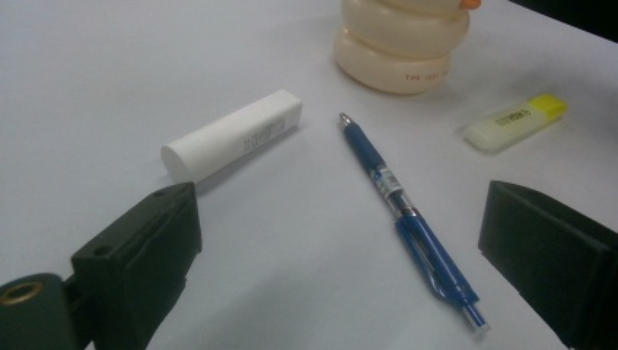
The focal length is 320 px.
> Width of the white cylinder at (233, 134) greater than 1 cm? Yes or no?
yes
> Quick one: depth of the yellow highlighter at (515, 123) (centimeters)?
~23.7 cm
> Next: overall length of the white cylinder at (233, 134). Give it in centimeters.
~9.0 cm
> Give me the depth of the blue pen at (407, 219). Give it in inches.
~6.5 in
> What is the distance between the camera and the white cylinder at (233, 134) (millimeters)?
~173 mm
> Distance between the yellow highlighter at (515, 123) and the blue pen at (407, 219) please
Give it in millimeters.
~141 mm
